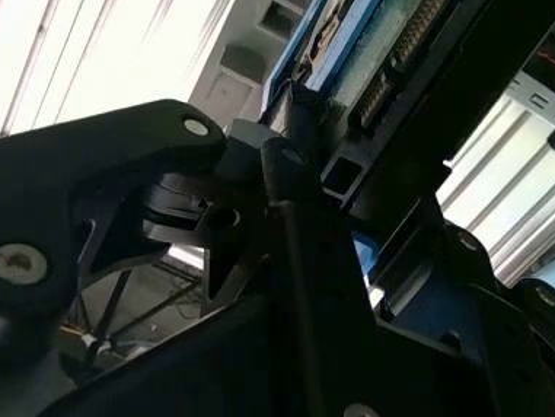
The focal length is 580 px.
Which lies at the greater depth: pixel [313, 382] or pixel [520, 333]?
Seen from the camera, of pixel [313, 382] and pixel [520, 333] the further one is pixel [520, 333].
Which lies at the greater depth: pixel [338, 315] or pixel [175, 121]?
Seen from the camera, of pixel [338, 315] and pixel [175, 121] the further one is pixel [175, 121].
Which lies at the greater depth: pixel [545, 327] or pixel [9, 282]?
Seen from the camera, of pixel [545, 327] and pixel [9, 282] the further one is pixel [545, 327].
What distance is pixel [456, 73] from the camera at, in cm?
Along the camera's viewing axis, pixel [456, 73] is 12.0cm out.
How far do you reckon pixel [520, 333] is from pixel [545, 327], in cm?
The direct distance between pixel [520, 333] and pixel [545, 327] works out to 2.0cm.
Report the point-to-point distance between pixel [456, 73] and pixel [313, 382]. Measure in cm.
The distance from pixel [456, 73] to pixel [313, 382] is 7.9cm.
